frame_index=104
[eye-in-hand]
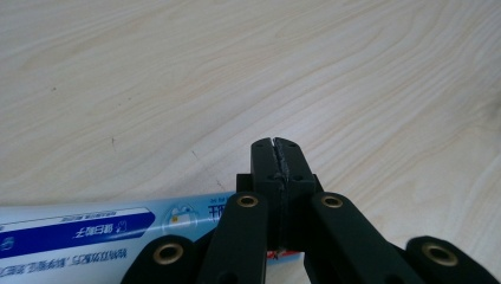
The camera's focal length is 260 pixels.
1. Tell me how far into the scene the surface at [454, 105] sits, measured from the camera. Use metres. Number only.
0.217
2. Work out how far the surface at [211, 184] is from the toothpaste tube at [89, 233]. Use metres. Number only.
0.066
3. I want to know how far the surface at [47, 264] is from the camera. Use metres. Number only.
0.106
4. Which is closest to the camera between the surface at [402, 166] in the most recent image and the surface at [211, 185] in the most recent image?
surface at [211, 185] in the most recent image
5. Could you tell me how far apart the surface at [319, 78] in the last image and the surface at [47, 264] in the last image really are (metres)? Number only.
0.205
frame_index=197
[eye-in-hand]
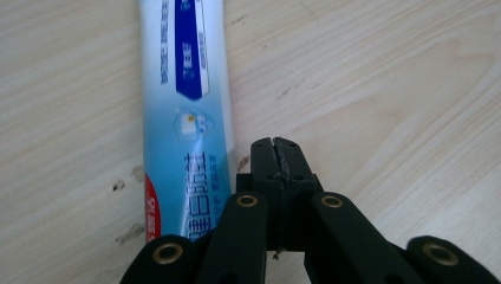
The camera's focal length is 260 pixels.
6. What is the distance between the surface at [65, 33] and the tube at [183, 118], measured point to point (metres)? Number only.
0.111
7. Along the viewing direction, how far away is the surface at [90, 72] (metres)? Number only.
0.148
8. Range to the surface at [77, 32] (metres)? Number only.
0.157
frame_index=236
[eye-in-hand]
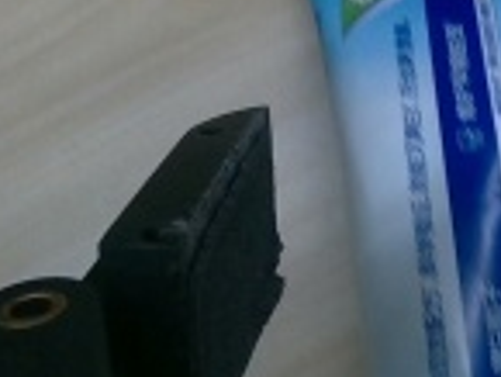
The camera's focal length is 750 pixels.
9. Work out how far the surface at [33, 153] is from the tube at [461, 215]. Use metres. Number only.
0.106
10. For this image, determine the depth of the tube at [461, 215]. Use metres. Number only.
0.136
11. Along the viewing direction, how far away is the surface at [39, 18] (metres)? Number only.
0.200
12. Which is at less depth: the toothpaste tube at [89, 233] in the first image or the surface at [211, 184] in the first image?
toothpaste tube at [89, 233] in the first image
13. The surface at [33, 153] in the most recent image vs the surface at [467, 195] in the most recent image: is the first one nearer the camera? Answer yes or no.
No.
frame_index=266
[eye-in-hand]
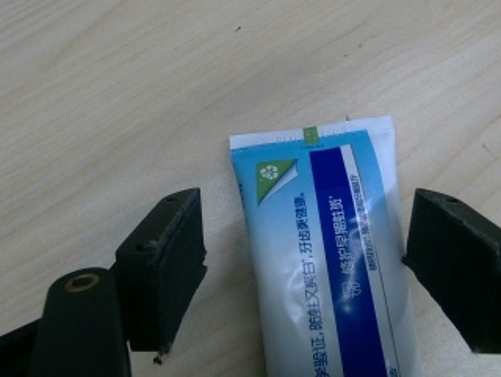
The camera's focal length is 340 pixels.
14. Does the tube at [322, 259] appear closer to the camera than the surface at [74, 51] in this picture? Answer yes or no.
Yes.
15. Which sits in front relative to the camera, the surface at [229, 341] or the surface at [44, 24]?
surface at [229, 341]
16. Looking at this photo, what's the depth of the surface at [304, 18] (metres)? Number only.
0.142
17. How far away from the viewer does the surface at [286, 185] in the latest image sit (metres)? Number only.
0.105
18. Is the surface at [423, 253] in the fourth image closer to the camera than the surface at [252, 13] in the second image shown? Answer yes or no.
Yes.
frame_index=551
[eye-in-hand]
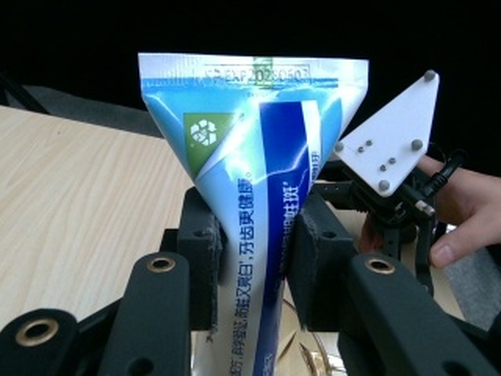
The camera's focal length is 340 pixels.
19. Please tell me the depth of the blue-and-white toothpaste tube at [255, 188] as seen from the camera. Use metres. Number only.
0.085
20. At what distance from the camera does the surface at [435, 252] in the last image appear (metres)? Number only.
0.249
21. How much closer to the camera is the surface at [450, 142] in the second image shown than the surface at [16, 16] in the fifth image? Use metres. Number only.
1.043
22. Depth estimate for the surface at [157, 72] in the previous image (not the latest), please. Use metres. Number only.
0.145
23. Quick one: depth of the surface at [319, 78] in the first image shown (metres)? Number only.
0.212
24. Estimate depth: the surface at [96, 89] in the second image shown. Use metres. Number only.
0.145
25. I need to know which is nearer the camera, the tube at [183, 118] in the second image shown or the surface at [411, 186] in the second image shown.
tube at [183, 118] in the second image shown
